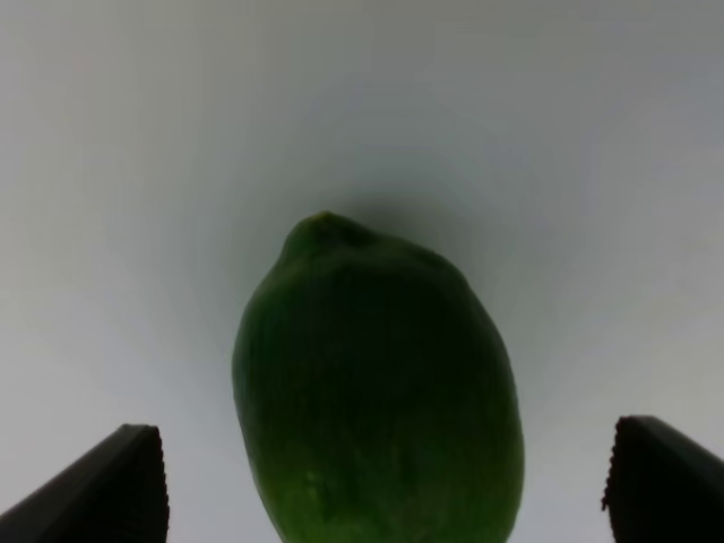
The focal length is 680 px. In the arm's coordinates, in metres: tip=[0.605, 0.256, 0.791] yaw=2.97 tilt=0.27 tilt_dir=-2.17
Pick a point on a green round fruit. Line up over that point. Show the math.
Green round fruit: pixel (379, 386)
Going straight down, the gripper lands at: (386, 442)
Gap right in the picture: about -0.003 m
Gap up in the picture: about 0.015 m
Picture right, in the arm's axes = (cos(yaw), sin(yaw)) = (cos(2.97), sin(2.97)) = (-0.985, 0.171)
Picture up, in the arm's axes = (-sin(yaw), cos(yaw)) = (-0.171, -0.985)
Move = gap right * picture right + gap up * picture up = -0.003 * (-0.985, 0.171) + 0.015 * (-0.171, -0.985) = (0.000, -0.015) m
Goal = tip + move = (0.605, 0.256) + (0.000, -0.015) = (0.605, 0.241) m
Length of the move = sqrt(0.000^2 + (-0.015)^2) = 0.015 m
Lined up already (within 0.02 m)? 0.015 < 0.02, so yes
